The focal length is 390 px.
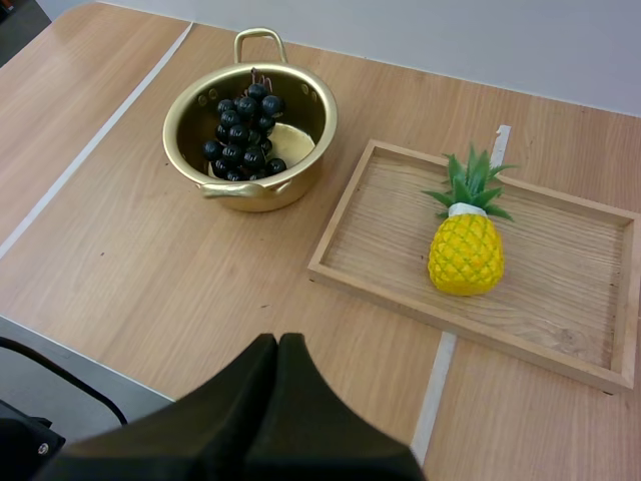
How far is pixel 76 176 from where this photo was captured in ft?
1.43

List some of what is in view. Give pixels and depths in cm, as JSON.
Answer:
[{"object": "toy pineapple", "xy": [465, 250], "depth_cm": 29.2}]

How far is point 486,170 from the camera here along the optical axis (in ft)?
1.05

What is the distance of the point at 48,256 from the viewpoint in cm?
38.9

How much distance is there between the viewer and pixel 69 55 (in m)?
0.54

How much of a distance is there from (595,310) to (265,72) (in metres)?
0.38

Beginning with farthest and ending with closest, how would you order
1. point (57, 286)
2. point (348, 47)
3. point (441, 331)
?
point (348, 47) > point (57, 286) > point (441, 331)

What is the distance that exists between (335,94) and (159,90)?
8.88 inches

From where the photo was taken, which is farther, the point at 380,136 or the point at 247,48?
the point at 247,48

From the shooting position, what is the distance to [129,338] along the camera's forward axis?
0.34m

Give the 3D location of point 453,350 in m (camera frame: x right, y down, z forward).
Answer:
(0.108, 0.088, 0.321)

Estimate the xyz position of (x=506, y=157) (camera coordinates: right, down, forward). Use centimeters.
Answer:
(19.4, -9.2, 40.9)

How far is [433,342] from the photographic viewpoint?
32.5cm

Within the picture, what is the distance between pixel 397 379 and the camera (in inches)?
12.35

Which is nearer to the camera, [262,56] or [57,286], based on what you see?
[57,286]

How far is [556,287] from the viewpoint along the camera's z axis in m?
0.33

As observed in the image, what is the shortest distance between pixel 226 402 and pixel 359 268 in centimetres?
28.5

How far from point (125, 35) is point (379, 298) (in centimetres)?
52.8
